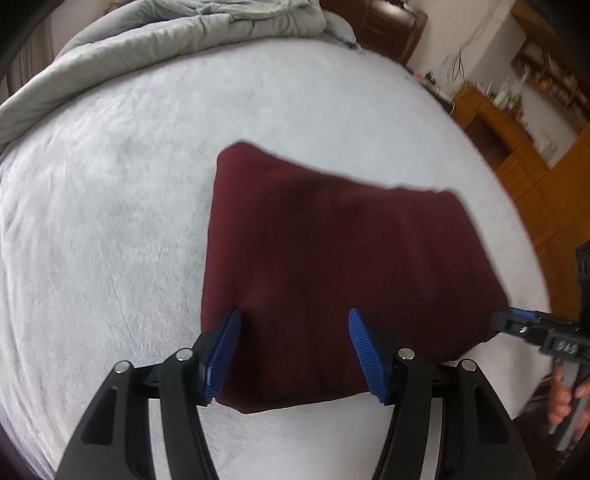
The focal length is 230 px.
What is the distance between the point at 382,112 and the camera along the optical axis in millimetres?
445

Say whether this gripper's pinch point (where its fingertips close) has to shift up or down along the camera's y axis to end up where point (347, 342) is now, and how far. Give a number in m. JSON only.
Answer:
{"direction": "down", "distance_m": 0.028}

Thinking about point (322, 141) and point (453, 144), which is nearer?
point (322, 141)

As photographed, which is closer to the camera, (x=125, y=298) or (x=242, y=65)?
(x=125, y=298)

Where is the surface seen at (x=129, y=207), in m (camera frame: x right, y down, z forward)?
(-0.156, -0.041, 0.173)

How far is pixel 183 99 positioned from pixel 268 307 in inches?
14.30

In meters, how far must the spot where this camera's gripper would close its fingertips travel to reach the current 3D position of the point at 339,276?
0.055

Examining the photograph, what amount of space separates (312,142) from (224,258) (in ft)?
0.744

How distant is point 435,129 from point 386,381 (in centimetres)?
69.6

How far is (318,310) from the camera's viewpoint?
0.505 ft

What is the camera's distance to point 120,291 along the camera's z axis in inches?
5.54

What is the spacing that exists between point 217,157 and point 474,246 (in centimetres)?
32.3

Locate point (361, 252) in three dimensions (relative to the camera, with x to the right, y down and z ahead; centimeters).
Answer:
(5.6, 0.1, 18.5)

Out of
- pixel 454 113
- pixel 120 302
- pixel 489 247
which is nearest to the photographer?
pixel 120 302

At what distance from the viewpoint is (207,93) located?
1.030ft

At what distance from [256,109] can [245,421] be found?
1.305 feet

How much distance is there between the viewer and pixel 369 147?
33.7cm

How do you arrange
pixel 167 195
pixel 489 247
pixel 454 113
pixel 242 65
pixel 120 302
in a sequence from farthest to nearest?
1. pixel 454 113
2. pixel 242 65
3. pixel 489 247
4. pixel 167 195
5. pixel 120 302

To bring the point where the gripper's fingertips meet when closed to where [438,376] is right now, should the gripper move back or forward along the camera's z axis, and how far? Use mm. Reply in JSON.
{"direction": "back", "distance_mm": 65}

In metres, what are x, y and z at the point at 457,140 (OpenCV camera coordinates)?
(0.536, -0.362, 0.541)

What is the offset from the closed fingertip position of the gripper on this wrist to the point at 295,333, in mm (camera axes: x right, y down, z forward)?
(1, 19, 11)

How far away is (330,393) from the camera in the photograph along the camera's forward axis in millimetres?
130

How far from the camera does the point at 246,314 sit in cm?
14.2

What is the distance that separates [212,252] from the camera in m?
0.165

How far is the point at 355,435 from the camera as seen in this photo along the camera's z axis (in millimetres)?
129

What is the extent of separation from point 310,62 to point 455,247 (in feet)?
2.217

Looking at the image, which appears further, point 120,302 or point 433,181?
point 433,181
